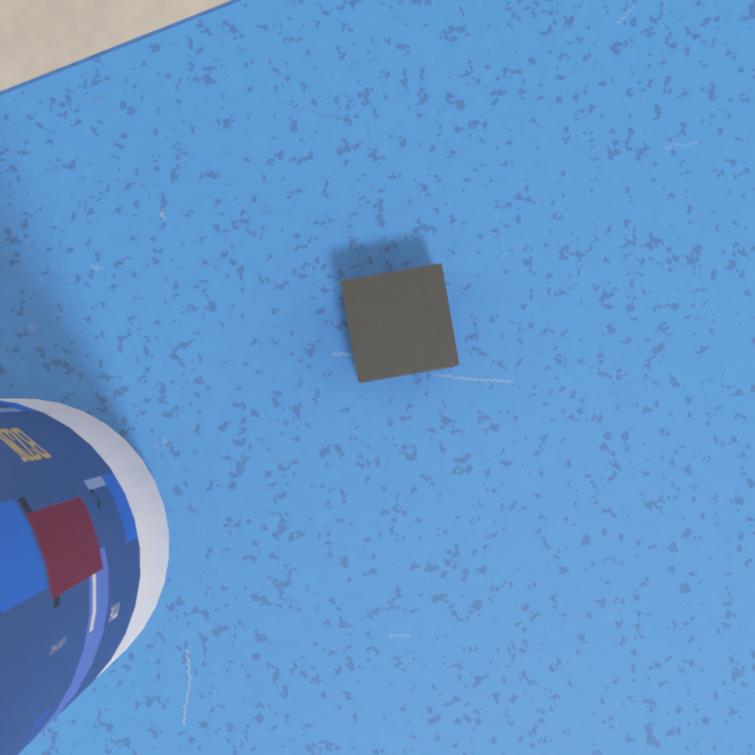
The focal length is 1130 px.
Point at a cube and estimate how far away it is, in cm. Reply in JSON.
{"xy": [399, 323], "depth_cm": 31.1}
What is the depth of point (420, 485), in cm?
33.8
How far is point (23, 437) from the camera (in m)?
0.256
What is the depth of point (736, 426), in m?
0.338
